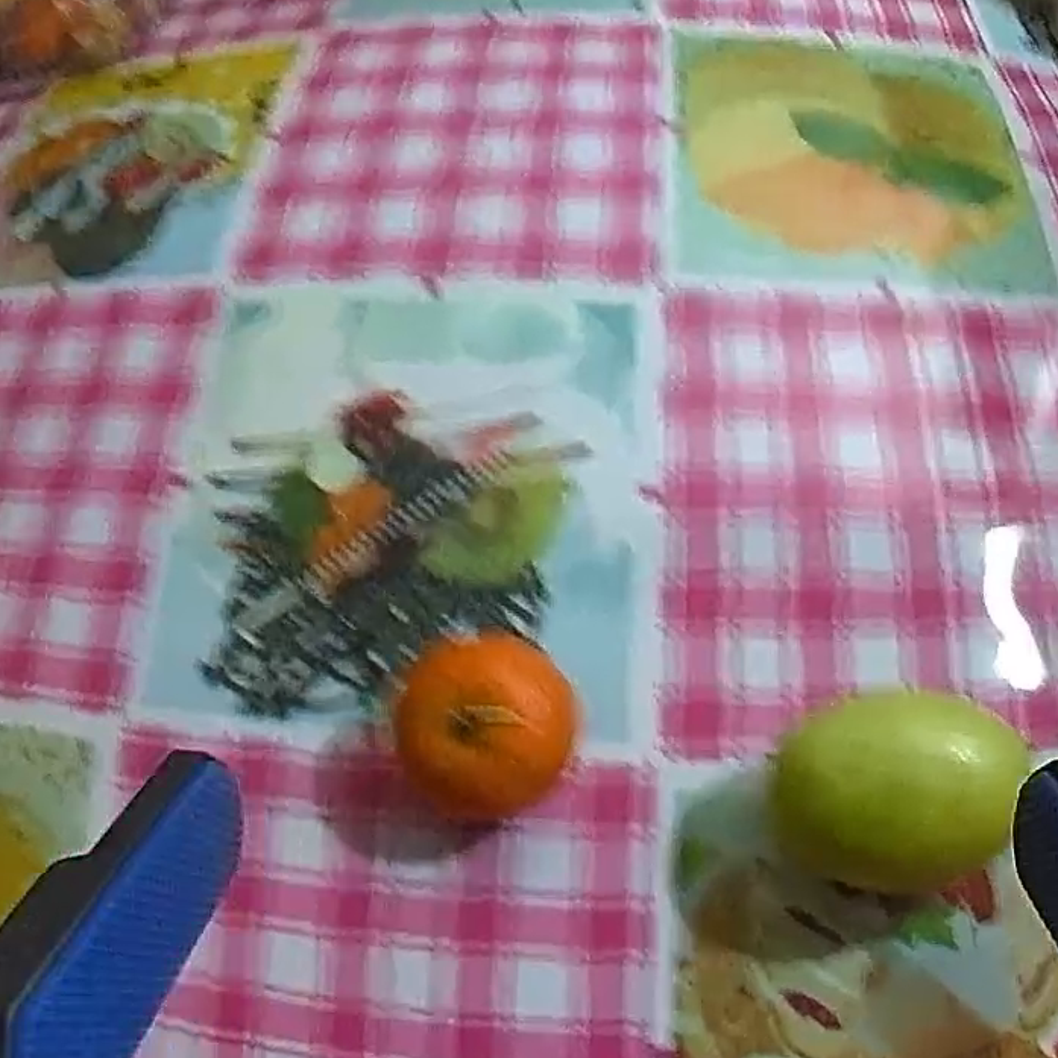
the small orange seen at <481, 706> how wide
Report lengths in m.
0.035m
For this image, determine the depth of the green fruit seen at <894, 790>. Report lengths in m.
0.153m
